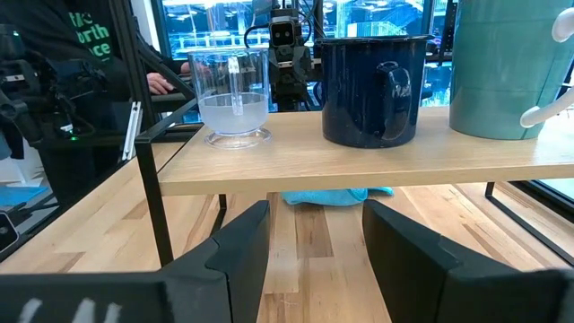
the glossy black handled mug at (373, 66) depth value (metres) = 0.220
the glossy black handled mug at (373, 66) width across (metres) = 0.085
